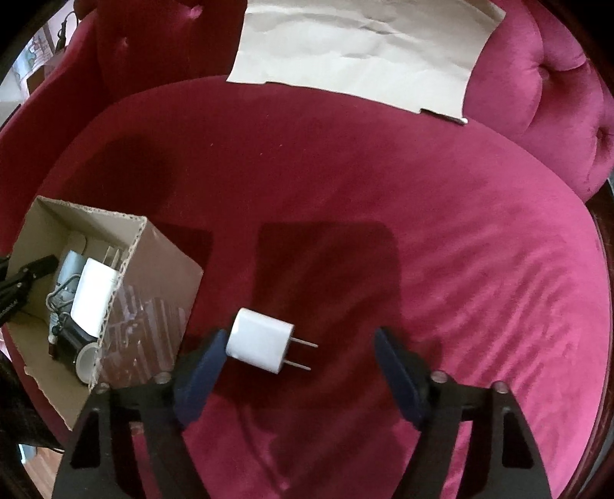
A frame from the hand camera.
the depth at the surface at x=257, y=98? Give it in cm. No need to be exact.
Estimated at 21 centimetres.
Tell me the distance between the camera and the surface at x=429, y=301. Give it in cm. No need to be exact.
Depth: 14 centimetres.
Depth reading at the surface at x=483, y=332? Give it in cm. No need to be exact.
13 centimetres.
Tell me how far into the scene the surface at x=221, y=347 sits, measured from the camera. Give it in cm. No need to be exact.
10 centimetres from the camera.
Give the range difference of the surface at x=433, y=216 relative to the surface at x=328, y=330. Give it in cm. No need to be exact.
Approximately 2 centimetres.
